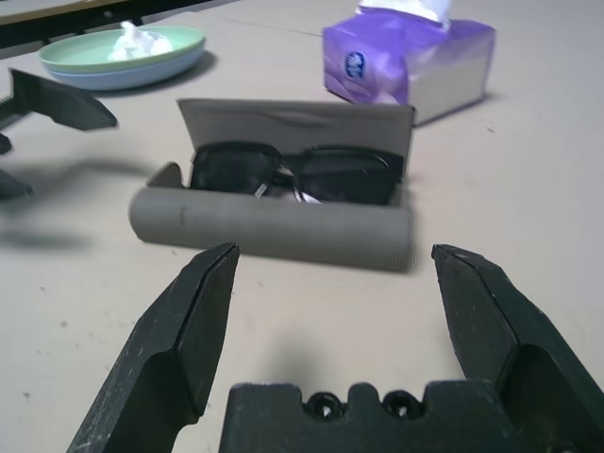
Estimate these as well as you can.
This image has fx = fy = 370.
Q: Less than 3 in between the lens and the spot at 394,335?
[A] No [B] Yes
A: [A] No
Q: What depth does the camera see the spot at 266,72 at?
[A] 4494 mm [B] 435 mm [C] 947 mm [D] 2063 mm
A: [B] 435 mm
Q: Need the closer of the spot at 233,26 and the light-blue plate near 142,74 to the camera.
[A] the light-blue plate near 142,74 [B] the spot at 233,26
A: [A] the light-blue plate near 142,74
